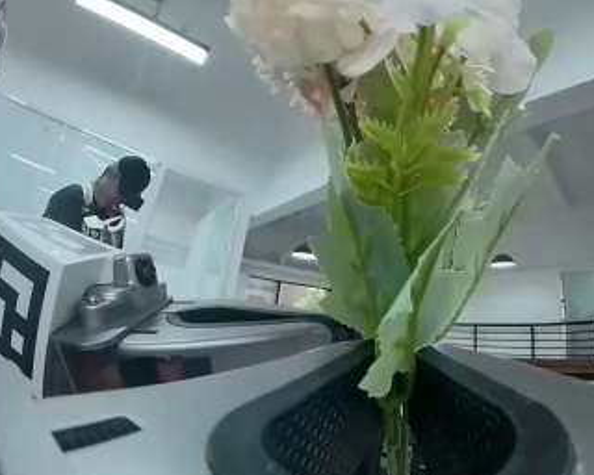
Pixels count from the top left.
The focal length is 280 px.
Along the viewing direction, how far away is the spot at (210, 121)? [m] Number only.
Answer:
3.50
Any idea how far the spot at (234, 182) is from the spot at (591, 229)? [m] Number only.
Answer:
5.99
Tell which is farther away: the spot at (164, 62) or the spot at (234, 182).
Answer:
spot at (234, 182)
